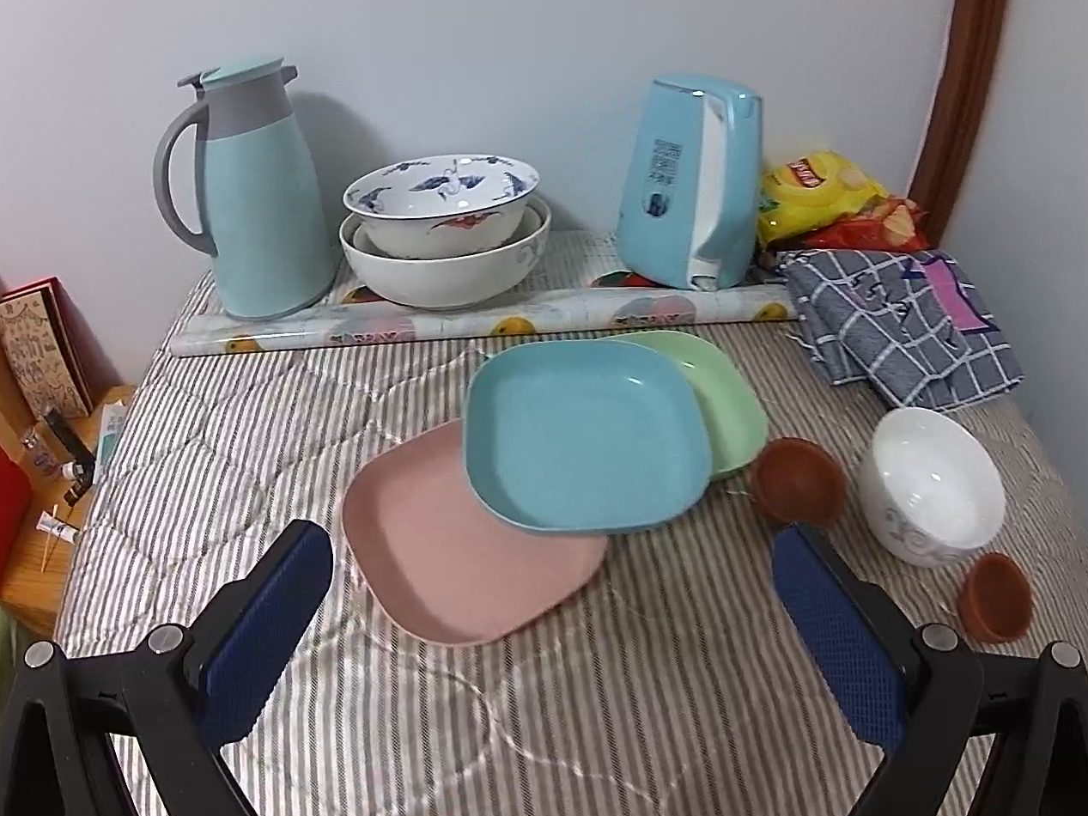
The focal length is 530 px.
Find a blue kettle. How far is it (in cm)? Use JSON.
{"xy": [689, 205], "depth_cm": 45.0}
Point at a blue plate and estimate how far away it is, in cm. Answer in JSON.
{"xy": [579, 435], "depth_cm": 33.3}
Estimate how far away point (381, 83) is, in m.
0.463
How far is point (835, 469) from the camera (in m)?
0.325
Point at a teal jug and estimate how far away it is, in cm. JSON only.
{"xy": [264, 233], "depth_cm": 41.0}
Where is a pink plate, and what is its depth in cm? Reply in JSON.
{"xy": [455, 578], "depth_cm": 29.3}
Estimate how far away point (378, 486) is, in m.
0.320
